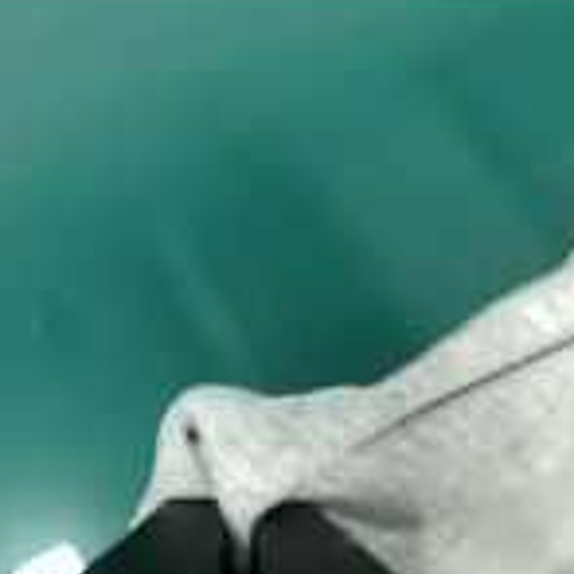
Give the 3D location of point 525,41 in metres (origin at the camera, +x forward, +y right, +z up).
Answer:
(0.642, 0.159, 0.164)

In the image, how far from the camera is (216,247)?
22.62 inches

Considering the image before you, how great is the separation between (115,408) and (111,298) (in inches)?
2.71

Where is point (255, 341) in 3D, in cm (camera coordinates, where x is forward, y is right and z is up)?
(55.2, -1.8, -3.2)

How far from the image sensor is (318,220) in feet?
1.918

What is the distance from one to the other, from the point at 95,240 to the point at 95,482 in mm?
151

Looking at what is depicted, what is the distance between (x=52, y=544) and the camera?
50.4 cm

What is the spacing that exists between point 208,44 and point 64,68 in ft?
0.323

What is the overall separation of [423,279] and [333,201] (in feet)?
0.248

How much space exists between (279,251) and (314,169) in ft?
0.208

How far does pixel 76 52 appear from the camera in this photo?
637 mm

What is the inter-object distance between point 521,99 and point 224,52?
7.82 inches

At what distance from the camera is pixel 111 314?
0.555 m

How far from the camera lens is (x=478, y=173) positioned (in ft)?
1.974

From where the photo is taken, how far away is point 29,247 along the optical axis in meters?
0.574

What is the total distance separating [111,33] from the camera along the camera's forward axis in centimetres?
64.4

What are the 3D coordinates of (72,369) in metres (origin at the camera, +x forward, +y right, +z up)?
(0.540, -0.125, -0.048)

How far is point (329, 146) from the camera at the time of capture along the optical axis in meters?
0.610
